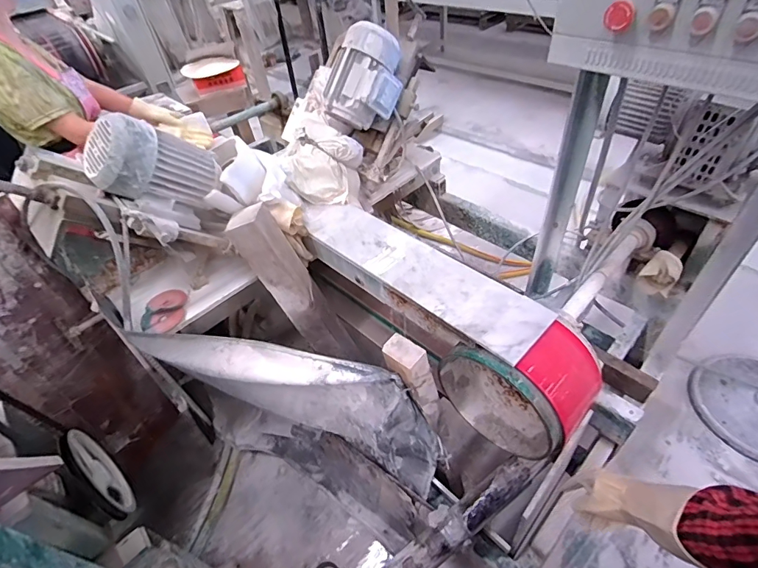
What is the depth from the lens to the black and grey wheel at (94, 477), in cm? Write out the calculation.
Edge pixels: (65, 431), (132, 513)
Real size parallel to the image plane: about 21.8 cm
Apparent size = sqrt((132 - 65)^2 + (513 - 431)^2) = 106 px
Focal length: about 410 px
Depth = focal length * real size / apparent size = 410 * 21.8 / 106 = 84.3 cm
